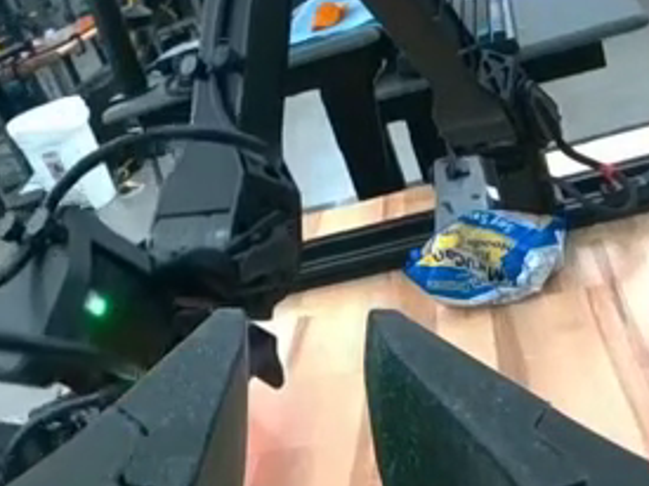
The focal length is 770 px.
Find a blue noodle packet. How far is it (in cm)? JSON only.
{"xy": [484, 263], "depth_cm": 63.2}
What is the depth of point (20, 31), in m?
4.818
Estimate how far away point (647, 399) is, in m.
0.474
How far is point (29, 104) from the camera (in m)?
5.129
